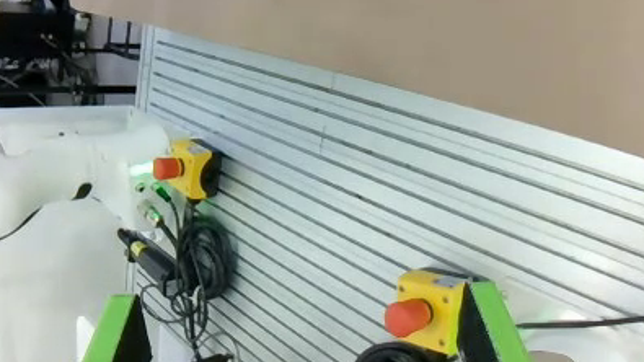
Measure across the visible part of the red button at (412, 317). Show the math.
True span ≈ 4.9 cm
Edges: (384, 321), (431, 315)
Span in pixels = √((431 − 384)² + (321 − 315)²) = 47 px
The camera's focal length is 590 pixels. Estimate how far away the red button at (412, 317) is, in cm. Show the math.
Depth = focal length × true span ÷ span in pixels = 590 × 4.9 ÷ 47 = 61.5 cm
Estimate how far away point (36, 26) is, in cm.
297.6
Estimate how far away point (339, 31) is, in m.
0.58
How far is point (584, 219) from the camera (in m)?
0.53
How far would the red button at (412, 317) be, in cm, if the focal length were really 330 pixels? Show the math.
Depth = focal length × true span ÷ span in pixels = 330 × 4.9 ÷ 47 = 34.4 cm
